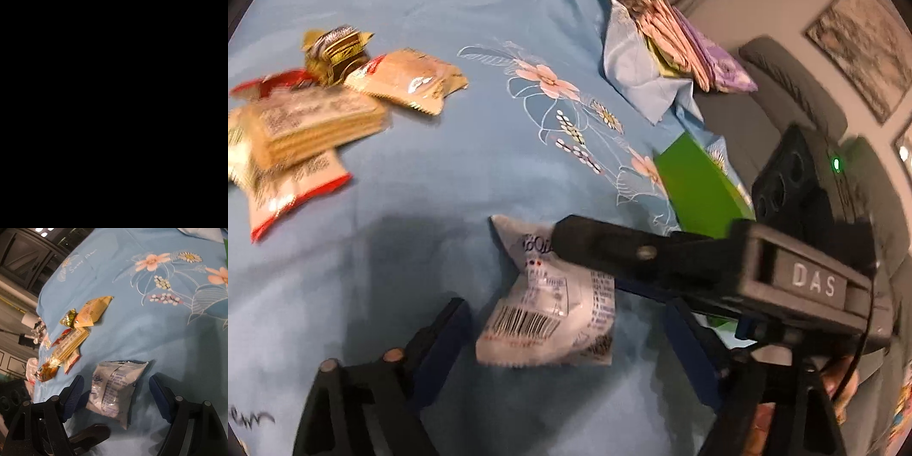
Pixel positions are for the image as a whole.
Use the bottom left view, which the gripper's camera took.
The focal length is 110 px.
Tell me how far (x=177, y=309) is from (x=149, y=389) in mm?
114

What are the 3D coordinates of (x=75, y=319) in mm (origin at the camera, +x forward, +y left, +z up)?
(258, 97, 59)

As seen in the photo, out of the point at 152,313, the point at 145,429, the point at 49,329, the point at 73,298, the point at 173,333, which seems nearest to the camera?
the point at 145,429

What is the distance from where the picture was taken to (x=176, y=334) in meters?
0.116

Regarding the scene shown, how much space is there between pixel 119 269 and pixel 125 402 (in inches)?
14.87

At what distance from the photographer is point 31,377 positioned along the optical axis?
0.678m

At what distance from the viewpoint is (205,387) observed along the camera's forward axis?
71mm

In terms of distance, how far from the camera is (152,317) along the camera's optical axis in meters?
0.151

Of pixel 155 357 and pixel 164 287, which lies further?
pixel 164 287

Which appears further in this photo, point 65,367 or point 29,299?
point 29,299

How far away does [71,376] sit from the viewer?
227mm

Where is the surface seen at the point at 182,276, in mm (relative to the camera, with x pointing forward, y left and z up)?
(142, -124, 124)

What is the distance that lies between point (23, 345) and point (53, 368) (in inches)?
49.31

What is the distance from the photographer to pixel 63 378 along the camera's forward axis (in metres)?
0.250

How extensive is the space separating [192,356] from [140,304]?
12.5 centimetres

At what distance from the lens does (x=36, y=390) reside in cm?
37.1

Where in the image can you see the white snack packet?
[115,389]

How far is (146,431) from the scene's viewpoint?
0.285ft

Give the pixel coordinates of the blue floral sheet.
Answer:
[135,333]
